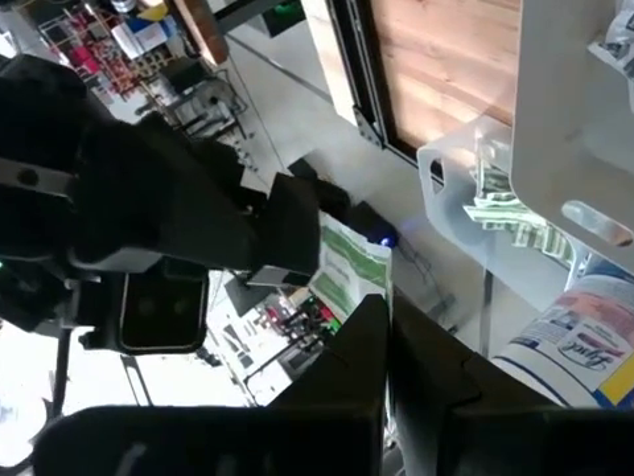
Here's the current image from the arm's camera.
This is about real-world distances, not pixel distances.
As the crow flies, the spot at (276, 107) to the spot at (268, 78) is 1.3 ft.
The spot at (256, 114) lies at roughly 16.6 ft from the camera.
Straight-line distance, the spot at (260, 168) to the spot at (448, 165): 19.0 ft.
